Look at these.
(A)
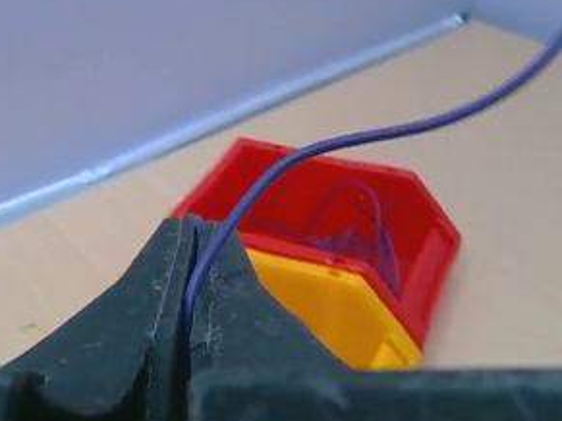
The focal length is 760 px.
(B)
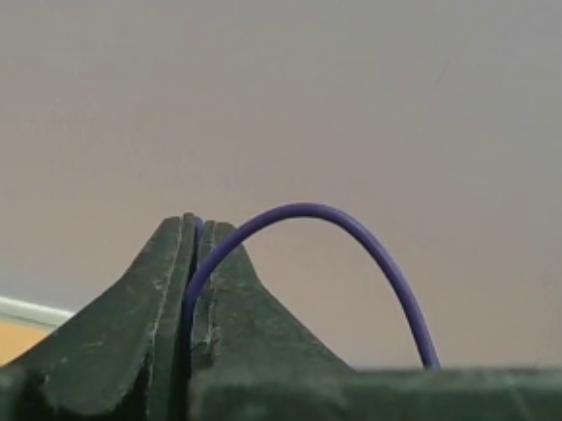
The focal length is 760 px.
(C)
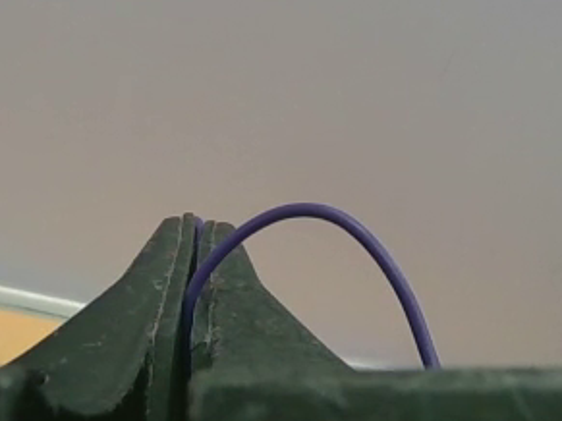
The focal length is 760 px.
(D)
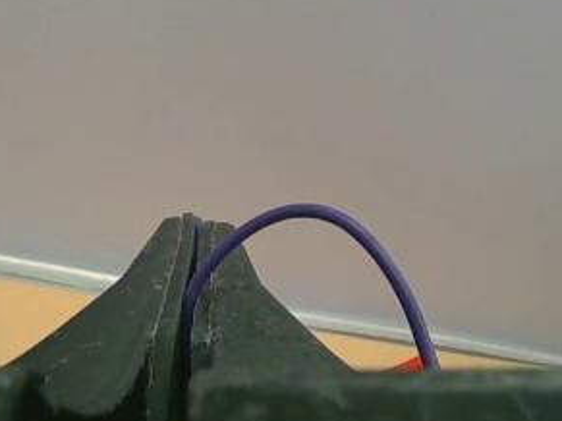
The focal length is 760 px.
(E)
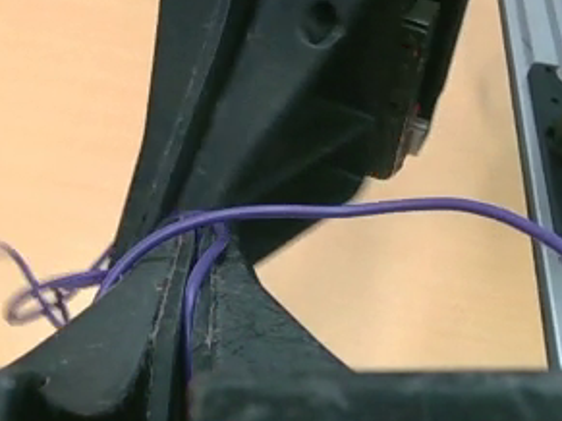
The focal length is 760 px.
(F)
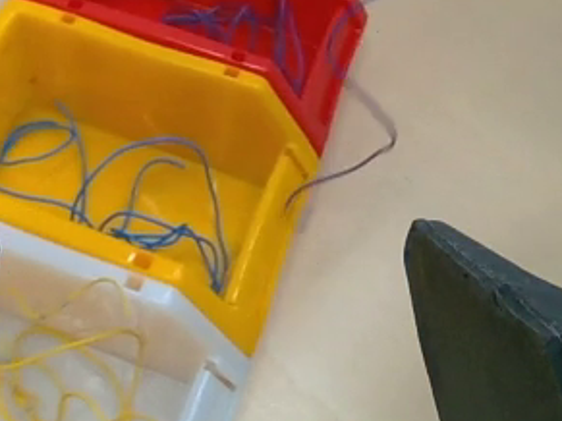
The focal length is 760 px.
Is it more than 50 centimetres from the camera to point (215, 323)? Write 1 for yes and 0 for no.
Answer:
0
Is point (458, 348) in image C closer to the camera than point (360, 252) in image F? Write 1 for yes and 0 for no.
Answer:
0
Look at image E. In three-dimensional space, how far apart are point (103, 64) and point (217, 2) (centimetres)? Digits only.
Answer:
44.0
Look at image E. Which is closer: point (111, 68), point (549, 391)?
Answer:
point (549, 391)
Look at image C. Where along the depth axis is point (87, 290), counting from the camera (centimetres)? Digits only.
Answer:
68.6
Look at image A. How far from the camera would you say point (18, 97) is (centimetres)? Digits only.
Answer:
62.5
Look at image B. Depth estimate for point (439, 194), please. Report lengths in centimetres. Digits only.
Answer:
74.7
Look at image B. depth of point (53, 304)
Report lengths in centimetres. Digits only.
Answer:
68.0
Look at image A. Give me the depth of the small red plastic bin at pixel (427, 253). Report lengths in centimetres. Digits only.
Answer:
52.8
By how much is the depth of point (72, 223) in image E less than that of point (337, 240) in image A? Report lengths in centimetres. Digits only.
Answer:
12.1
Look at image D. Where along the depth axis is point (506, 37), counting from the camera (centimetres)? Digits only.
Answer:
69.2
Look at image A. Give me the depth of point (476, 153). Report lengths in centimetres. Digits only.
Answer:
70.8
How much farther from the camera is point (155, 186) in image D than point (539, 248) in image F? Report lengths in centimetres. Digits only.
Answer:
21.6
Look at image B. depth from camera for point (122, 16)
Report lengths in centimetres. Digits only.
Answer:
56.9
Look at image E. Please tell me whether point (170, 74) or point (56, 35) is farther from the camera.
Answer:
point (56, 35)
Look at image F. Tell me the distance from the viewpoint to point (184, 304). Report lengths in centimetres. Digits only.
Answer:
31.3
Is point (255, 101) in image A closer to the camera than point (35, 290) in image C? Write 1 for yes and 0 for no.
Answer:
0
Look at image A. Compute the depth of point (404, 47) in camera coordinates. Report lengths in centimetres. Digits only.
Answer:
90.0
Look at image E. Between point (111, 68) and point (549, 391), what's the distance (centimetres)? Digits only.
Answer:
57.0
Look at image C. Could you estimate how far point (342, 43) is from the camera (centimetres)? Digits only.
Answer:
63.4
